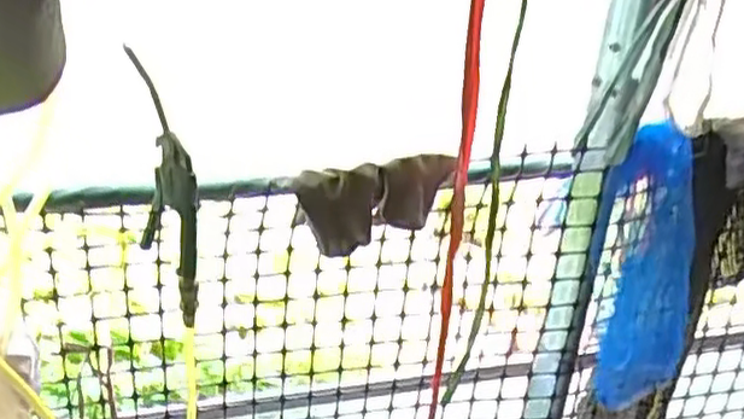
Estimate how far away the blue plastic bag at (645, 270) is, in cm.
98.9
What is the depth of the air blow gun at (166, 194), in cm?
81.2
